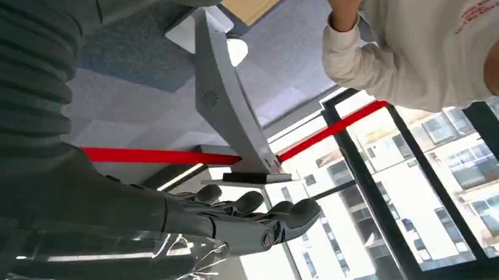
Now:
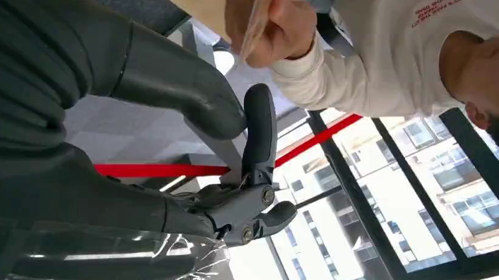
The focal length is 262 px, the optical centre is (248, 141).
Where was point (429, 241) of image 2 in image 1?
[446, 240]
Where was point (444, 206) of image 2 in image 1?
[463, 205]
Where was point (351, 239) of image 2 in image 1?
[363, 235]
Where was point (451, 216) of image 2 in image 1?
[470, 215]
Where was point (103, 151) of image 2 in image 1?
[117, 139]
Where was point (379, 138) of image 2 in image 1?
[396, 133]
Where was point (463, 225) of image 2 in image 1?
[482, 226]
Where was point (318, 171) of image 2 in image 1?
[331, 166]
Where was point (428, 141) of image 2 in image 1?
[448, 137]
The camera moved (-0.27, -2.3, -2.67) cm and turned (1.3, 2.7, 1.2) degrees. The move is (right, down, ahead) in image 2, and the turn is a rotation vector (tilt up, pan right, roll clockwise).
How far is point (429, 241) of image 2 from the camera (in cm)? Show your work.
In image 1: (446, 240)
Lens distortion: small
With the camera's turn undone = (446, 240) rotated by (-1.3, -2.7, -1.2) degrees = (431, 239)
Parallax in x = 431 - 429 = 2 px, too small to triangulate
Estimated depth ≈ 274.5 cm
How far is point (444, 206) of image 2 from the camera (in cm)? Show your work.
In image 1: (463, 205)
Lens distortion: small
With the camera's turn undone = (463, 205) rotated by (-1.3, -2.7, -1.2) degrees = (445, 205)
Parallax in x = 445 - 444 = 1 px, too small to triangulate
Estimated depth ≈ 270.7 cm
